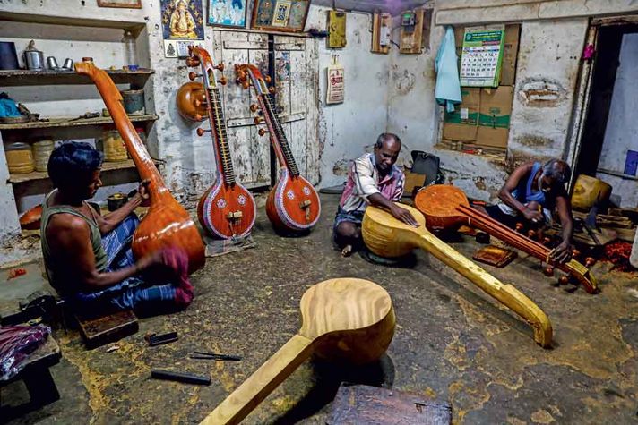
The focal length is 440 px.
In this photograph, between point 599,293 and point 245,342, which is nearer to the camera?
point 245,342

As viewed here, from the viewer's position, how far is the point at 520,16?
488 centimetres

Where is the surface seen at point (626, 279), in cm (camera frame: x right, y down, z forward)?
(250, 55, 359)

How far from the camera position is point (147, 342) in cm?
273

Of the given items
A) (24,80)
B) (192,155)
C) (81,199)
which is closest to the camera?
(81,199)

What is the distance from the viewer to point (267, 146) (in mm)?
5398

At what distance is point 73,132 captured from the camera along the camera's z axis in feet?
14.3

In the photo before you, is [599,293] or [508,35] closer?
[599,293]

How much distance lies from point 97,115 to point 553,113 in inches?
188

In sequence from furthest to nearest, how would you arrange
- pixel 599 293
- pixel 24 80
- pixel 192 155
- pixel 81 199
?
pixel 192 155, pixel 24 80, pixel 599 293, pixel 81 199

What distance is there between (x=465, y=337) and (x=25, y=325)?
102 inches

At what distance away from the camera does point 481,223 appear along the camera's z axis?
12.6ft

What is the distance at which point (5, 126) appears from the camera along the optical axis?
11.7 feet

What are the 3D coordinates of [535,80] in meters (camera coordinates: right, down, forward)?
(2.43, -1.49, 4.97)

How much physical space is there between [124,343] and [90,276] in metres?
0.50

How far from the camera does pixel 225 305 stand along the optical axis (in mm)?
3170

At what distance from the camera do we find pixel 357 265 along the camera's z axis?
12.6 feet

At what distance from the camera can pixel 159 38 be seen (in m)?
4.32

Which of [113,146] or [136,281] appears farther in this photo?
[113,146]

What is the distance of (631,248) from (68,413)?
4.39 metres

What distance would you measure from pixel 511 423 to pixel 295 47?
4.51 meters

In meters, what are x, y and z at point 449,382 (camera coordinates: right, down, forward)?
(0.72, 0.94, 2.43)

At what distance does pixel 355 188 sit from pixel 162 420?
251 centimetres
